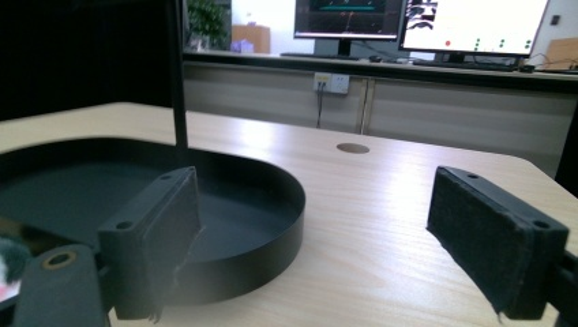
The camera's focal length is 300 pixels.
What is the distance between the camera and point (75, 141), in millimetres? 323 mm
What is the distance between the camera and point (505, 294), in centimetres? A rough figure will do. 7 cm
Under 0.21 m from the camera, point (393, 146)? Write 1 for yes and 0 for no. 0
